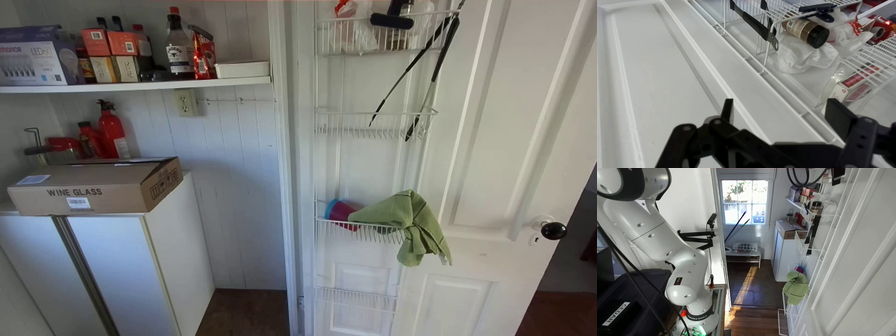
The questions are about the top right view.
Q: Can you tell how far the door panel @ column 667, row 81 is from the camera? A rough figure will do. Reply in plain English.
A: The camera is 366 mm from the door panel @ column 667, row 81.
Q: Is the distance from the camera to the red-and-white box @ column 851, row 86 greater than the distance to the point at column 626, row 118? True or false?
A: False
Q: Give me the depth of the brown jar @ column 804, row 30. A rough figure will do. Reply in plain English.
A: The camera is 355 mm from the brown jar @ column 804, row 30.
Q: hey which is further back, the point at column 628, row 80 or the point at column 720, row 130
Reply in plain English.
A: Farther: the point at column 628, row 80
